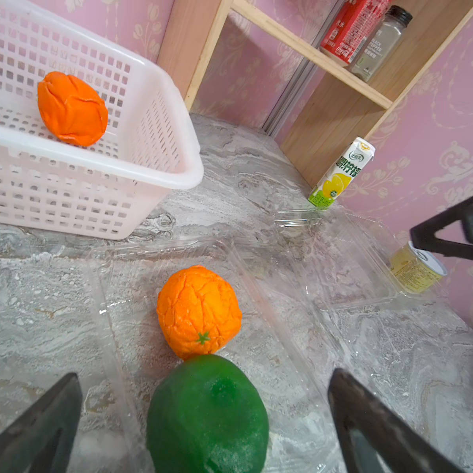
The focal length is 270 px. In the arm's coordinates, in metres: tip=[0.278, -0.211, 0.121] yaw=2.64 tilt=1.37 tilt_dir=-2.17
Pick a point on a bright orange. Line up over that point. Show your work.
Bright orange: pixel (197, 302)
Where the gripper would land: (123, 461)
Gap right in the picture ≈ 0.020 m
Gap up in the picture ≈ 0.075 m
Picture right, in the arm's axes = (cos(yaw), sin(yaw)) = (cos(2.64), sin(2.64)) = (-0.877, 0.481)
Picture up, in the arm's axes = (-sin(yaw), cos(yaw)) = (-0.481, -0.877)
Move = gap right * picture right + gap up * picture up = 0.020 * (-0.877, 0.481) + 0.075 * (-0.481, -0.877) = (-0.054, -0.056) m
New position = tip + move = (0.278, -0.211) + (-0.054, -0.056) = (0.224, -0.267) m
Length of the move = sqrt((-0.054)^2 + (-0.056)^2) = 0.078 m
Lined up already (within 0.02 m)? 0.078 >= 0.02, so no
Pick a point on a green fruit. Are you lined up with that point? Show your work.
Green fruit: pixel (207, 426)
Where the gripper would land: (123, 461)
Gap right in the picture ≈ 0.029 m
Gap up in the picture ≈ 0.006 m
Picture right, in the arm's axes = (cos(yaw), sin(yaw)) = (cos(2.64), sin(2.64)) = (-0.877, 0.481)
Picture up, in the arm's axes = (-sin(yaw), cos(yaw)) = (-0.481, -0.877)
Move = gap right * picture right + gap up * picture up = 0.029 * (-0.877, 0.481) + 0.006 * (-0.481, -0.877) = (-0.028, 0.009) m
New position = tip + move = (0.278, -0.211) + (-0.028, 0.009) = (0.250, -0.202) m
Length of the move = sqrt((-0.028)^2 + 0.009^2) = 0.029 m
Lined up (within 0.02 m)? 0.029 >= 0.02, so no
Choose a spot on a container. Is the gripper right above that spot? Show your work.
Container: pixel (136, 268)
Where the gripper would land: (123, 461)
Gap right in the picture ≈ -0.020 m (measured in the arm's xy plane; from this camera angle, the point appears right of the landing spot)
Gap up in the picture ≈ 0.137 m
Picture right, in the arm's axes = (cos(yaw), sin(yaw)) = (cos(2.64), sin(2.64)) = (-0.877, 0.481)
Picture up, in the arm's axes = (-sin(yaw), cos(yaw)) = (-0.481, -0.877)
Move = gap right * picture right + gap up * picture up = -0.020 * (-0.877, 0.481) + 0.137 * (-0.481, -0.877) = (-0.048, -0.130) m
New position = tip + move = (0.278, -0.211) + (-0.048, -0.130) = (0.230, -0.341) m
Length of the move = sqrt((-0.048)^2 + (-0.130)^2) = 0.139 m
Lined up (within 0.02 m)? 0.139 >= 0.02, so no
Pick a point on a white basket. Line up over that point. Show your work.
White basket: pixel (8, 174)
Where the gripper would land: (123, 461)
Gap right in the picture ≈ -0.123 m
Gap up in the picture ≈ 0.117 m
Picture right, in the arm's axes = (cos(yaw), sin(yaw)) = (cos(2.64), sin(2.64)) = (-0.877, 0.481)
Picture up, in the arm's axes = (-sin(yaw), cos(yaw)) = (-0.481, -0.877)
Move = gap right * picture right + gap up * picture up = -0.123 * (-0.877, 0.481) + 0.117 * (-0.481, -0.877) = (0.052, -0.162) m
New position = tip + move = (0.278, -0.211) + (0.052, -0.162) = (0.330, -0.373) m
Length of the move = sqrt(0.052^2 + (-0.162)^2) = 0.170 m
Lined up already (within 0.02 m)? 0.170 >= 0.02, so no
